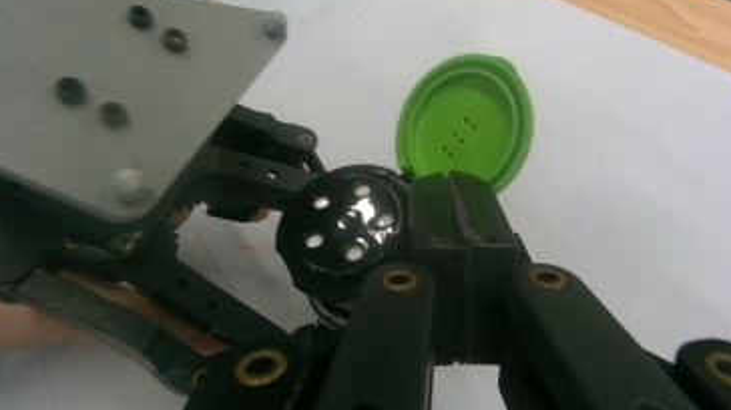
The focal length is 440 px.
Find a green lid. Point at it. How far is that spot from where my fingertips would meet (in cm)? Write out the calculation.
Where the fingertips would meet: at (441, 210), depth: about 11.2 cm
Green lid: at (466, 123), depth: about 12.0 cm
Forward = object depth - fingertip depth = 12.0 - 11.2 = 0.8 cm
Right of the fingertips: about 0.8 cm
Down from the fingertips: about -2.3 cm
Straight-line distance = sqrt(forward^2 + right^2 + down^2) = sqrt(0.8^2 + 0.8^2 + (-2.3)^2) = 2.6 cm
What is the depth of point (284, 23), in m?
0.086
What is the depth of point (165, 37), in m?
0.071
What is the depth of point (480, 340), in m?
0.094
